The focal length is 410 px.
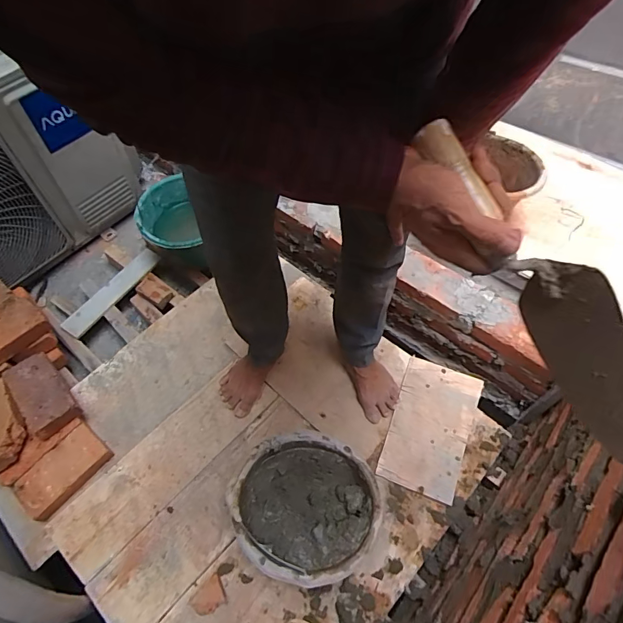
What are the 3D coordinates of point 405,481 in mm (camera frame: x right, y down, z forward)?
(200, 365, 896)

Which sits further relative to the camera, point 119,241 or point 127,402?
point 119,241

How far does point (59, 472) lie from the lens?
0.825m

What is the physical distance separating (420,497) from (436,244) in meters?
0.704

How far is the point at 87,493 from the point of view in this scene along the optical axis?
0.839 metres

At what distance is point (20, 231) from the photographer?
106.3 cm

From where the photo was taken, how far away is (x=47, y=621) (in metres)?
0.671

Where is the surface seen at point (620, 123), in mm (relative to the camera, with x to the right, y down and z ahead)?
(963, -586, 1358)

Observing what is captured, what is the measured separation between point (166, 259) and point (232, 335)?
1.205 feet

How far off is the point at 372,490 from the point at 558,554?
1.034ft

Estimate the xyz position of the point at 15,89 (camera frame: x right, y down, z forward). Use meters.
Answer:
(-0.682, -0.510, 0.925)

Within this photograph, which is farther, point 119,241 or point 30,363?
point 119,241

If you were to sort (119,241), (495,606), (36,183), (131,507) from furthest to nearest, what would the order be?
(119,241)
(36,183)
(131,507)
(495,606)

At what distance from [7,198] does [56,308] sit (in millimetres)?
311

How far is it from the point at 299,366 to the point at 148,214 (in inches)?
22.97

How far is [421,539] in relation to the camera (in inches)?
33.11

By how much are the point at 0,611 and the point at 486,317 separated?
40.58 inches

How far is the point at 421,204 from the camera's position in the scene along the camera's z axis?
0.324 m

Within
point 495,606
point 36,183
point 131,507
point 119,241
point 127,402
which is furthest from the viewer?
point 119,241

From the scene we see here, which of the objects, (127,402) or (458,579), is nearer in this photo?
(458,579)

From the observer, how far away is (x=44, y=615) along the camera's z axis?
0.661m

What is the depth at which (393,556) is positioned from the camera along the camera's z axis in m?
0.824

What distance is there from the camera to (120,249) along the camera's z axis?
1237mm
